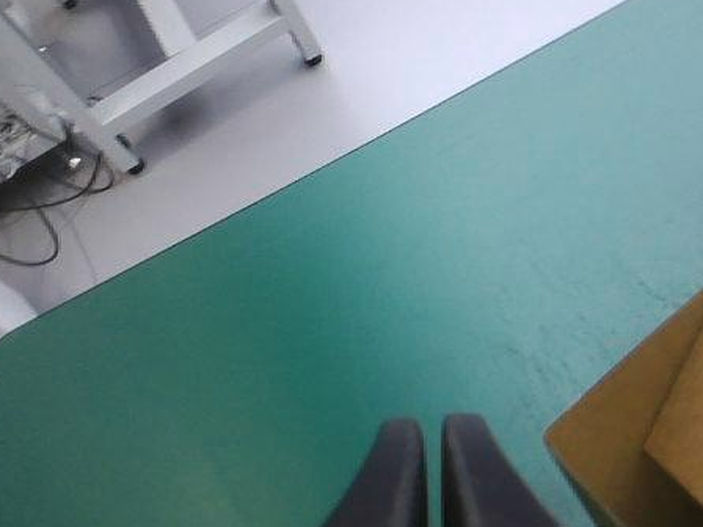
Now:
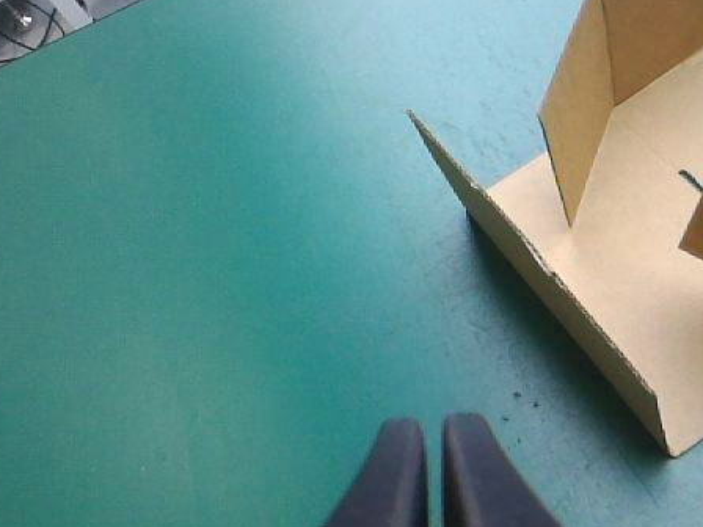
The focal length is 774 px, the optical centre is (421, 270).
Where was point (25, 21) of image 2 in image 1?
[74, 162]
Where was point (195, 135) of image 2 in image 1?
[278, 361]
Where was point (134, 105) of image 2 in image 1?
[220, 331]
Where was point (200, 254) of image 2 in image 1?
[293, 484]
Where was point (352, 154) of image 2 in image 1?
[425, 380]
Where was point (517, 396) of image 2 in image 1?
out of view
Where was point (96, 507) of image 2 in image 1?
out of view
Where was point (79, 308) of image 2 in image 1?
out of view
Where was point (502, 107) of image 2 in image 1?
[561, 332]
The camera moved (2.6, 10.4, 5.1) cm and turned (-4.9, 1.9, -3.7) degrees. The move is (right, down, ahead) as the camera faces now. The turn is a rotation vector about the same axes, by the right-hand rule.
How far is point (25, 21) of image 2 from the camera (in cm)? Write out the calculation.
Match in image 1: (74, 162)
Lens distortion: small
Without the rotation = (74, 162) rotated by (4.9, -1.9, 3.7) degrees = (47, 67)
Shift in y = 67 - 21 = 46 px
Pixels from centre = 67 - 270 = -203 px
Depth = (focal length · move down - pixels from centre · move ahead) / shift = (774 · 10.4 - (-203) · 5.1) / 46 = (8049.6 - (-1035.3)) / 46 = 9084.9 / 46 = 197.5 cm
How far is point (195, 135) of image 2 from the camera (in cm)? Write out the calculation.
Match in image 1: (278, 361)
Lens distortion: small
Without the rotation = (278, 361) rotated by (4.9, -1.9, 3.7) degrees = (249, 285)
Shift in y = 285 - 135 = 150 px
Pixels from centre = 285 - 270 = 15 px
Depth = (focal length · move down - pixels from centre · move ahead) / shift = (774 · 10.4 - 15 · 5.1) / 150 = (8049.6 - 76.5) / 150 = 7973.1 / 150 = 53.2 cm
